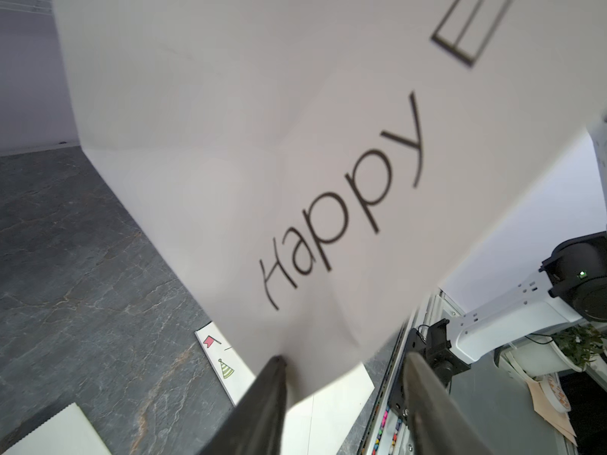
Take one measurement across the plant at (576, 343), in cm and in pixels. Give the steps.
Physical span ≈ 10.4 cm
Opposite edges: (564, 354), (594, 328)
Span in the image = sqrt((594 - 564)^2 + (354 - 328)^2) = 40 px
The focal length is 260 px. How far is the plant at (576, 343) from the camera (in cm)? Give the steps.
Distance from the camera = focal length * physical span / span in the image = 260 * 10.4 / 40 = 67.6 cm
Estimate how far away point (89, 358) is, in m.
0.317
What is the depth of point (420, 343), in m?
0.602
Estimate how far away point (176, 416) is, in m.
0.326
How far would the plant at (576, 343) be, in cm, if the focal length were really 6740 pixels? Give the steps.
Distance from the camera = focal length * physical span / span in the image = 6740 * 10.4 / 40 = 1752.4 cm
